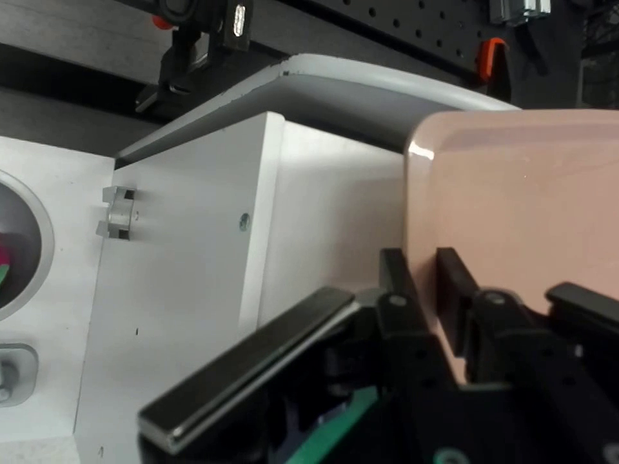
- How far into the scene is pixel (86, 196), counting from the camera?
- about 51.7 centimeters
- the depth at pixel (599, 87)?
- about 164.3 centimeters
- Give me the direct distance from pixel (408, 91) to pixel (167, 327).
- about 18.9 centimeters
- In terms of distance from the camera, does pixel (408, 91) exceed pixel (12, 379)?
- no
- Find the real distance, not the image one, between pixel (86, 196) and pixel (449, 216).
- about 44.4 centimeters
